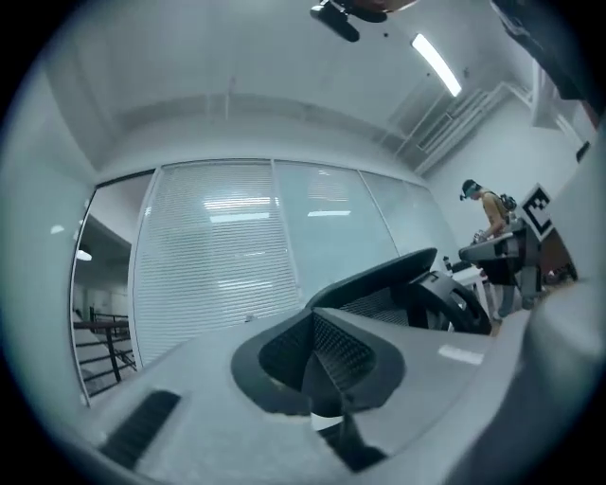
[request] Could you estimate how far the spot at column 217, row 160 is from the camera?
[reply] 1.104 metres
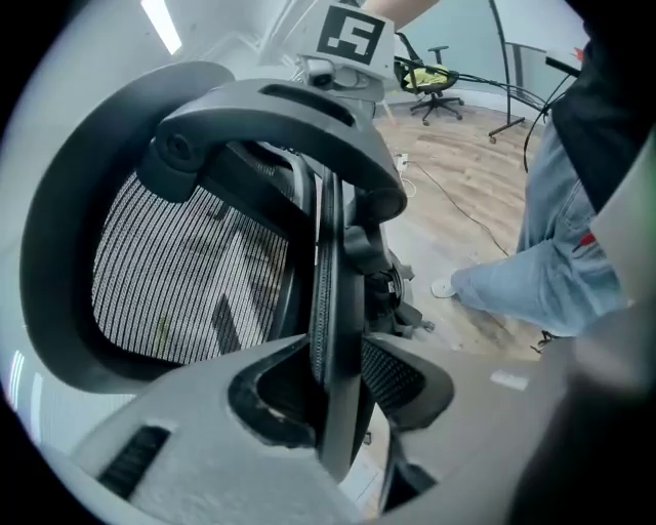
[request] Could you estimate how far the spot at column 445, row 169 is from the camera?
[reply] 1.037 metres
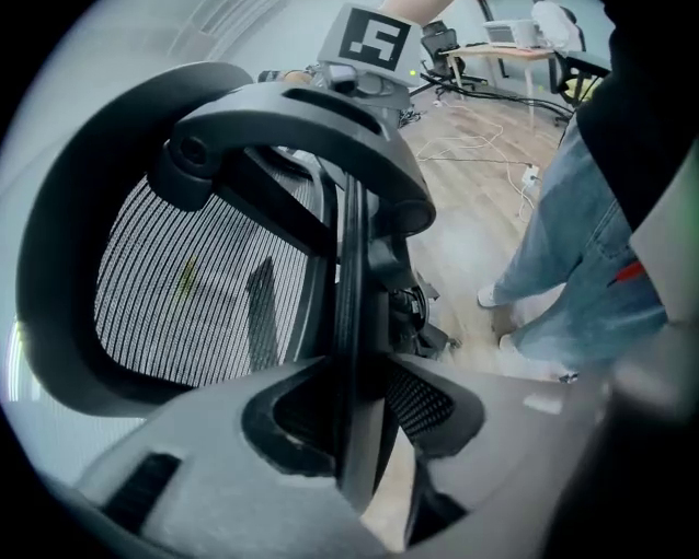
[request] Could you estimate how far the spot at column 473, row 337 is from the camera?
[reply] 0.758 metres
